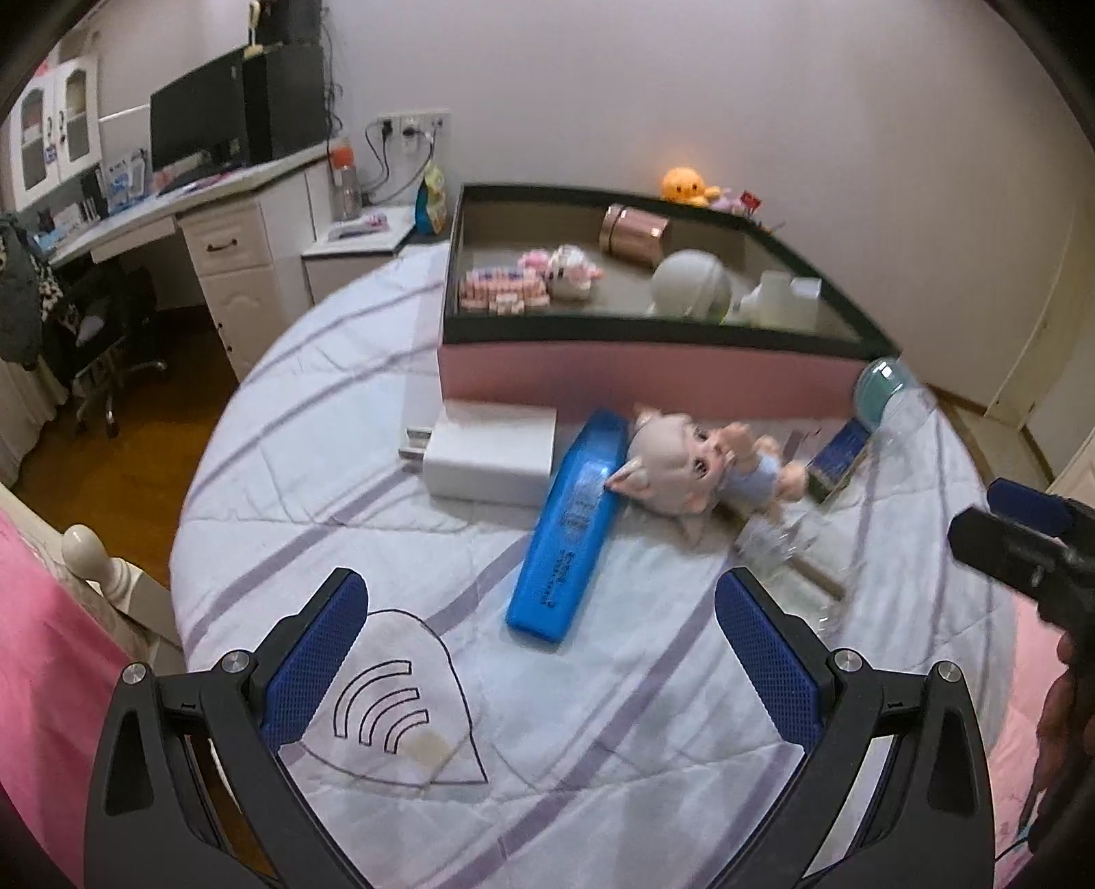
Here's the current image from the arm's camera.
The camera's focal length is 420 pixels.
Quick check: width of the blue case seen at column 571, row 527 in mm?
26 mm
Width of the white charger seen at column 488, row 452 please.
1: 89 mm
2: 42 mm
2
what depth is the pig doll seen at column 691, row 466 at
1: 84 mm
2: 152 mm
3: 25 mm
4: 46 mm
2
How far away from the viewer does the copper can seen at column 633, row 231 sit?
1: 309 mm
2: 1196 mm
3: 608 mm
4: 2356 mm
1
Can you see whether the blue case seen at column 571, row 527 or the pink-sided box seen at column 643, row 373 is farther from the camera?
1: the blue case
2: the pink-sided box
2
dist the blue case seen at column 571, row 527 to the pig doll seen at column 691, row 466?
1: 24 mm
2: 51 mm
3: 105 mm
2
